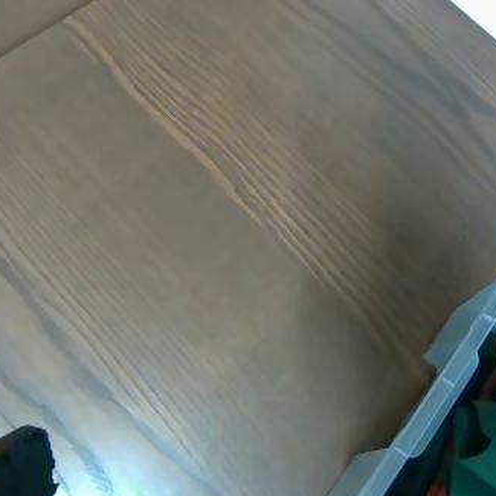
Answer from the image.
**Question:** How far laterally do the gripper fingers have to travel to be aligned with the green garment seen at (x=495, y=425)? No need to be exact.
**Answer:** Right: 138 millimetres.

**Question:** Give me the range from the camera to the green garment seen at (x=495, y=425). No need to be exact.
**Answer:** 310 millimetres.

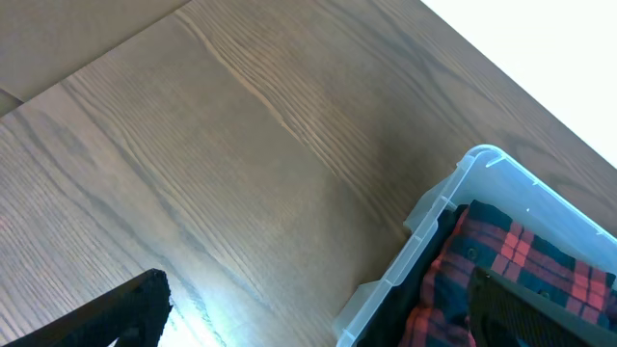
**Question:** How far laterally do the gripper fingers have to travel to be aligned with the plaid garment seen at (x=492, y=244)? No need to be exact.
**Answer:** Right: 202 millimetres.

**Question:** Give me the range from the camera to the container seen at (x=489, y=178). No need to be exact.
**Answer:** 363 millimetres.

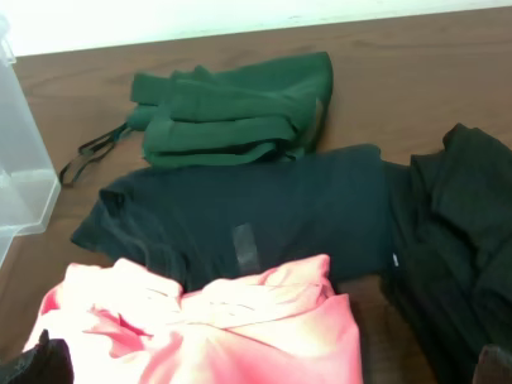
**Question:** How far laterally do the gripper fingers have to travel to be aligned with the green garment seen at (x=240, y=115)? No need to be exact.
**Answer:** Left: 24 millimetres.

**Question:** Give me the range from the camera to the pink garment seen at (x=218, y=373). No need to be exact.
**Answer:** 190 millimetres.

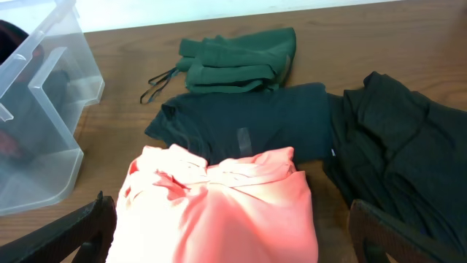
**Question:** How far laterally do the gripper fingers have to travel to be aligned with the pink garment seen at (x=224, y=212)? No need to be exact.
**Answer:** Left: 6 millimetres.

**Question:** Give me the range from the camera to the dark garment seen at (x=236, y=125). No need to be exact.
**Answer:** 260 millimetres.

